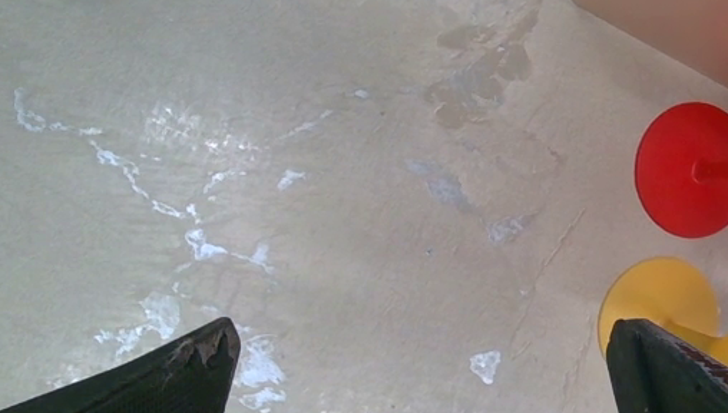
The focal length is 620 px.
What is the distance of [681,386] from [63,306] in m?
0.258

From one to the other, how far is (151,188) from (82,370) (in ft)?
0.277

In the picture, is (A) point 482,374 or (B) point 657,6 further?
(A) point 482,374

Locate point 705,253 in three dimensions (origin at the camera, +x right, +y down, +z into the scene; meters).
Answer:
(0.191, 0.026, 0.317)

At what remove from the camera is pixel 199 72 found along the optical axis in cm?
28.7

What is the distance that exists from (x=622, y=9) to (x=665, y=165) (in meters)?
0.086

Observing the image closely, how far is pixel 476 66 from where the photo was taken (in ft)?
0.984

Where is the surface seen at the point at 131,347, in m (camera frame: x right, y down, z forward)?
(-0.101, 0.063, 0.289)

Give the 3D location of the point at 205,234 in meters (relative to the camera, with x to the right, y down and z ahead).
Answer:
(-0.069, 0.013, 0.290)

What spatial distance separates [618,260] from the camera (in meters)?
0.312

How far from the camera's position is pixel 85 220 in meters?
0.285

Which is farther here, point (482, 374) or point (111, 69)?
point (482, 374)

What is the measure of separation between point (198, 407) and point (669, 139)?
0.910 ft

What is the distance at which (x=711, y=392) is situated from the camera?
9.3 centimetres

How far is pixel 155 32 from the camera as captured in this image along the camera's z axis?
11.23 inches

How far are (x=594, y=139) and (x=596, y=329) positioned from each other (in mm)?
101

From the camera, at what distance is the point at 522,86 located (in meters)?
0.303

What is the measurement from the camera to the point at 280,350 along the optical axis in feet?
0.969

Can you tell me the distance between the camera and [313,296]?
296 millimetres

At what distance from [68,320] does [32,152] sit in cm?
7.2

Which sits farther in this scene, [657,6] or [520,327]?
[520,327]
